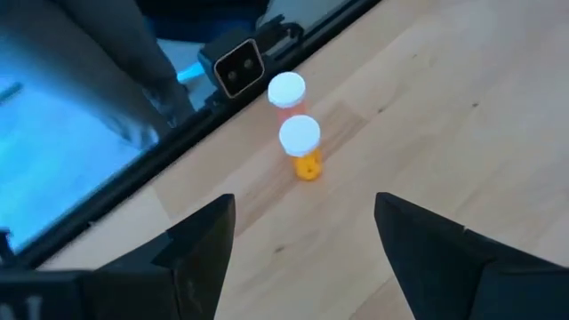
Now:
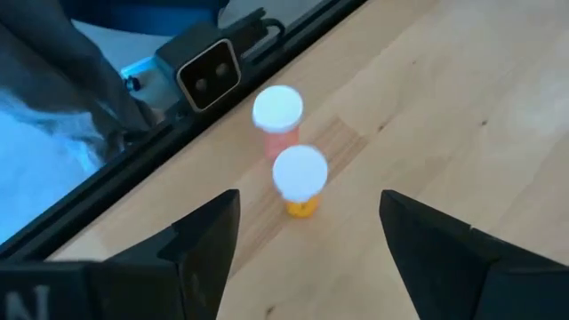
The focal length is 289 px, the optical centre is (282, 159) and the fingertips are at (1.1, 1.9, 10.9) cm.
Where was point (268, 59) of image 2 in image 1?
[289, 55]
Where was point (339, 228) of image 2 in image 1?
[338, 190]
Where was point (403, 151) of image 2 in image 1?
[398, 130]
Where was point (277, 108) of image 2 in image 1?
[287, 87]
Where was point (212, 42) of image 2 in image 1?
[241, 41]
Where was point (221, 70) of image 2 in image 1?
[248, 64]
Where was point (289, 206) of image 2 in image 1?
[297, 169]
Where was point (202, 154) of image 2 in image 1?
[231, 132]
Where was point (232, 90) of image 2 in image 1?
[257, 81]
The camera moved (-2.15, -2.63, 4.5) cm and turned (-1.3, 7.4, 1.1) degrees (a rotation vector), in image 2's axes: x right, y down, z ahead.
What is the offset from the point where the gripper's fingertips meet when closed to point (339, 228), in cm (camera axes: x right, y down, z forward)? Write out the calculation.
In image 1: (338, 190)
Lens distortion: small
With the camera's turn undone = (338, 190) rotated by (1.3, -7.4, -1.1) degrees = (300, 182)
Parallax in y = 182 - 228 = -46 px
Pixels from centre = 182 - 159 = 23 px
Depth = (focal length · move down - pixels from centre · move ahead) / parallax = (289 · (-2.63) - 23 · 4.5) / (-46) = (-760.07 - 103.5) / (-46) = -863.57 / (-46) = 18.8 cm
Right of the camera = (x - centre x) · depth / focal length = (339 - 282) · 18.8 / 289 = 3.7 cm
Down from the camera = (y - centre y) · depth / focal length = (228 - 159) · 18.8 / 289 = 4.5 cm
From the fingertips = (right, down, depth) - fingertips = (3.7, 4.5, 18.8) - (1.1, 1.9, 10.9) = (2.6, 2.6, 7.9) cm
Between the fingers? no
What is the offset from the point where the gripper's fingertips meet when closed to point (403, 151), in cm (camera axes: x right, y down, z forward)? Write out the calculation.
In image 1: (398, 130)
Lens distortion: small
With the camera's turn undone = (398, 130) rotated by (1.3, -7.4, -1.1) degrees = (356, 123)
Parallax in x = 356 - 403 = -47 px
Pixels from centre = 356 - 282 = 74 px
Depth = (focal length · move right - pixels from centre · move ahead) / parallax = (289 · (-2.15) - 74 · 4.5) / (-47) = (-621.35 - 333) / (-47) = -954.35 / (-47) = 20.3 cm
Right of the camera = (x - centre x) · depth / focal length = (403 - 282) · 20.3 / 289 = 8.5 cm
Down from the camera = (y - centre y) · depth / focal length = (151 - 159) · 20.3 / 289 = -0.6 cm
From the fingertips = (right, down, depth) - fingertips = (8.5, -0.6, 20.3) - (1.1, 1.9, 10.9) = (7.4, -2.5, 9.4) cm
Between the fingers? no
